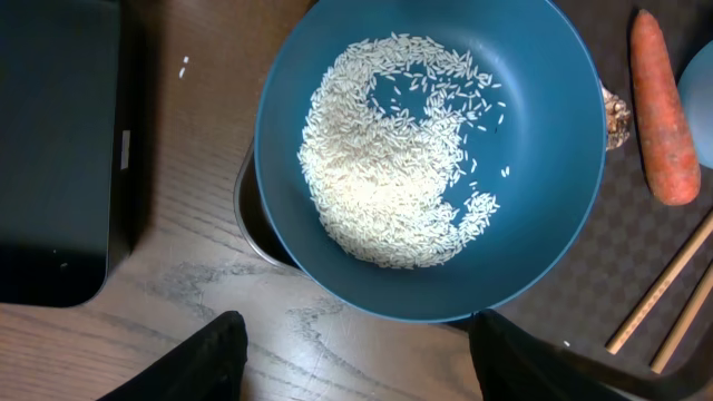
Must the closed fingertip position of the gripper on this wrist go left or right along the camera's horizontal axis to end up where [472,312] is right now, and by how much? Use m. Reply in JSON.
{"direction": "right", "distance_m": 0.068}

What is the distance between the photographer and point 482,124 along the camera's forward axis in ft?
0.802

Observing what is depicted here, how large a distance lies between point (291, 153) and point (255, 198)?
4.5cm

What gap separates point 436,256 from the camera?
0.253 m

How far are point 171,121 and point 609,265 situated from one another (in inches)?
13.19

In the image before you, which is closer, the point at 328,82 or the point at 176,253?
the point at 328,82

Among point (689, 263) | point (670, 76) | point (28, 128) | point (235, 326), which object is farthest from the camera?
point (689, 263)

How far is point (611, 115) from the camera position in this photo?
0.806ft

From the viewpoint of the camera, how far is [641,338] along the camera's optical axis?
295mm

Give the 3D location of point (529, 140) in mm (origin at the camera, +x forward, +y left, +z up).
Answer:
(244, -114, 41)

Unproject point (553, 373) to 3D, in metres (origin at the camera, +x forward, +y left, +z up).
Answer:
(0.062, -0.033, -0.030)

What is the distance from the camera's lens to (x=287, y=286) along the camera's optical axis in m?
0.257

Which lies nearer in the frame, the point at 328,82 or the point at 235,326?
the point at 235,326

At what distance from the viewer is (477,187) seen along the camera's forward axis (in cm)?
25.2

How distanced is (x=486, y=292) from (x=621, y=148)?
15.3 cm

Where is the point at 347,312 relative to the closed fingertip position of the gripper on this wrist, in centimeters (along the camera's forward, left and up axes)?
(17.0, 0.9, -4.8)

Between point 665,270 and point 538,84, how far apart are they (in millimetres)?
192

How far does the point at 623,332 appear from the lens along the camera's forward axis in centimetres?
28.8

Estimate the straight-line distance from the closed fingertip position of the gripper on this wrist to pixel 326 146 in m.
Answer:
0.152

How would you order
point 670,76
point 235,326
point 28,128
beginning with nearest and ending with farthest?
point 235,326, point 28,128, point 670,76

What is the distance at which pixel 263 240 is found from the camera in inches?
9.68

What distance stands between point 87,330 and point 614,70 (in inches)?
16.13

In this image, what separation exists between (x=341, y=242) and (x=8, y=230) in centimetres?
21.1

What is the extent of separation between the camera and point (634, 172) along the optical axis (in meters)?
0.268

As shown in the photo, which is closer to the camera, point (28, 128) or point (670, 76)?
point (28, 128)

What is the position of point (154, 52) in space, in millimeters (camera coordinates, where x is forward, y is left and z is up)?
(221, 127, 91)

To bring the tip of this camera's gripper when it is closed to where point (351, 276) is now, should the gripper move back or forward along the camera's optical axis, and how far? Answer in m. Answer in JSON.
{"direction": "forward", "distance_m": 0.130}
